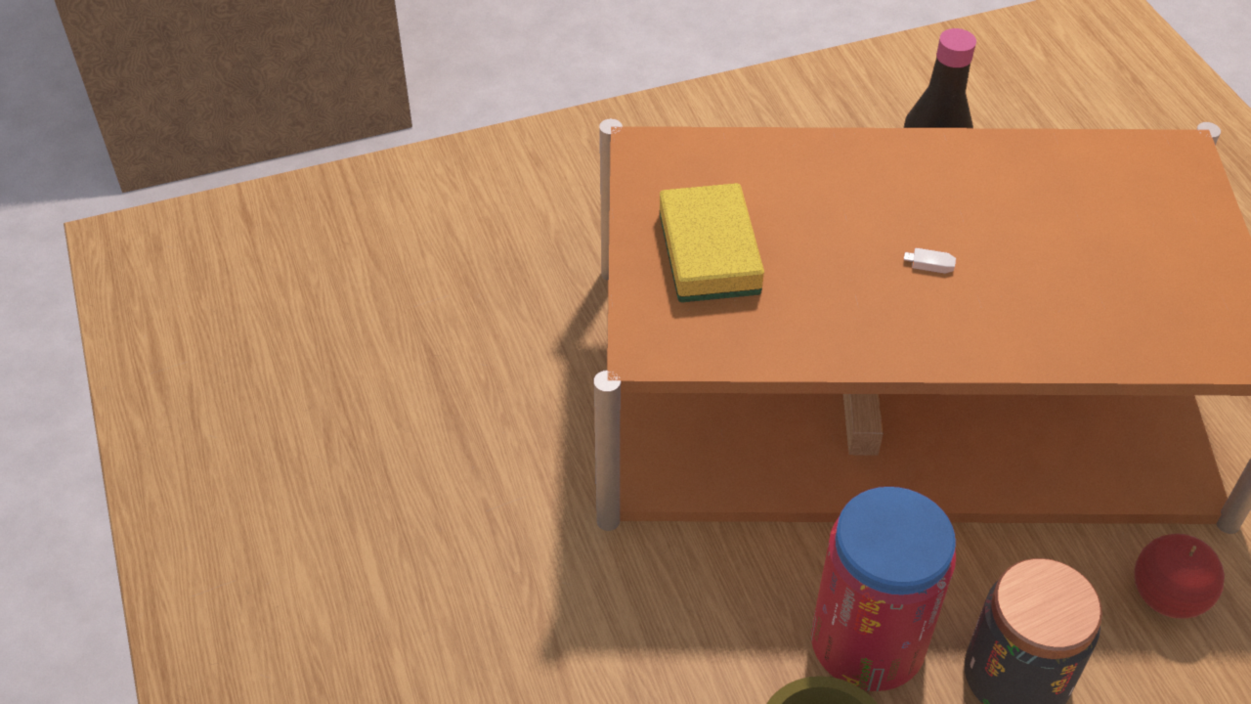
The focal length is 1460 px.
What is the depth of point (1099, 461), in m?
1.194
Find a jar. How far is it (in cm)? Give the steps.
Location: (1033, 635)
Edge pixels: (980, 617), (1089, 657)
Size in the image = √((1089 − 980)² + (657 − 617)²) = 116 px
Physical size ≈ 7.6 cm
Depth = focal length × physical size / size in the image = 1460 × 7.6 / 116 = 95.7 cm
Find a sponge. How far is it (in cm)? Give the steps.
Location: (711, 242)
Edge pixels: (668, 251), (753, 233)
Size in the image = √((753 − 668)² + (251 − 233)²) = 87 px
Physical size ≈ 6.7 cm
Depth = focal length × physical size / size in the image = 1460 × 6.7 / 87 = 112.4 cm
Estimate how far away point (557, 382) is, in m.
1.262
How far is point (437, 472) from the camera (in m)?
1.200
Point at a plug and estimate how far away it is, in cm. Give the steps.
Location: (930, 260)
Edge pixels: (904, 256), (954, 264)
Size in the image = √((954 − 904)² + (264 − 256)²) = 51 px
Physical size ≈ 3.8 cm
Depth = focal length × physical size / size in the image = 1460 × 3.8 / 51 = 108.8 cm
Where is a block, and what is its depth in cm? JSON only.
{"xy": [863, 423], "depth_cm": 117.9}
